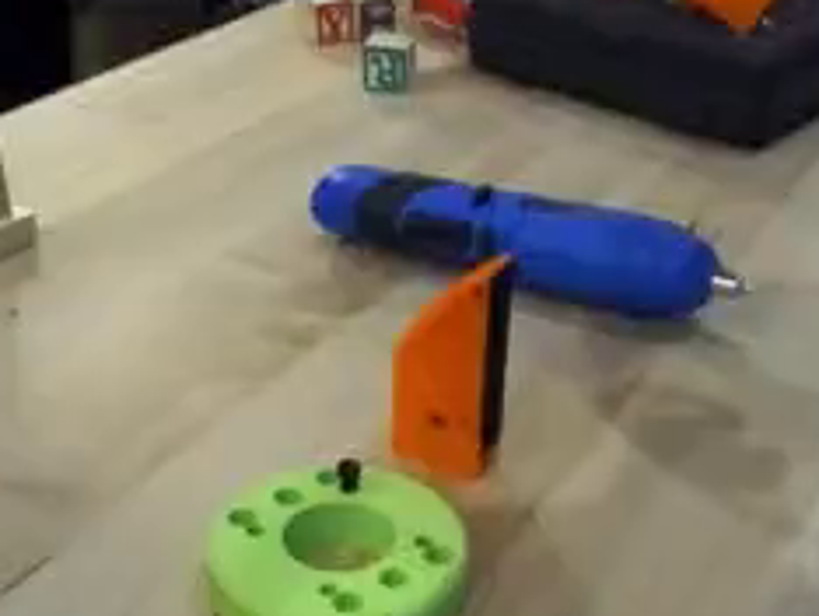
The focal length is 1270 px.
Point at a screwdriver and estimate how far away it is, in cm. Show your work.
Pixel: (614, 260)
Edge pixels: (317, 192), (743, 290)
Size in pixels = sqrt((743 - 317)^2 + (290 - 192)^2) = 437 px
Physical size ≈ 21.6 cm
Depth = focal length * physical size / size in pixels = 1270 * 21.6 / 437 = 62.8 cm
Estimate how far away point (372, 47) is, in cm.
83.9
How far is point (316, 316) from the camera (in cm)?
59.2
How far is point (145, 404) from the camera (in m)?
0.526
